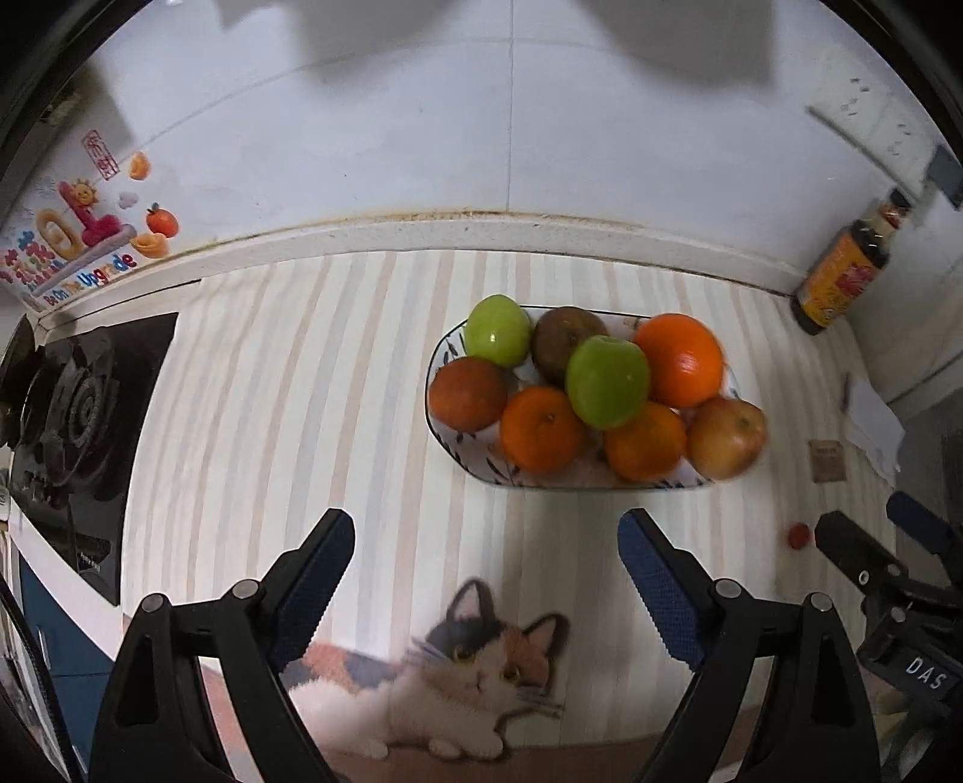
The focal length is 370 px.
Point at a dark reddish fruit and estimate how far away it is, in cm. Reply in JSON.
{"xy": [467, 395], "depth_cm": 24.8}
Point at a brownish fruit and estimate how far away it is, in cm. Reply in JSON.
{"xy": [563, 344], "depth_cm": 25.7}
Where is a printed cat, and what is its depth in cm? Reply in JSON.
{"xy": [475, 669], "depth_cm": 22.8}
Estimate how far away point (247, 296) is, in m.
0.361
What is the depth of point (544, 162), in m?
0.275
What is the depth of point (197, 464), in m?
0.288
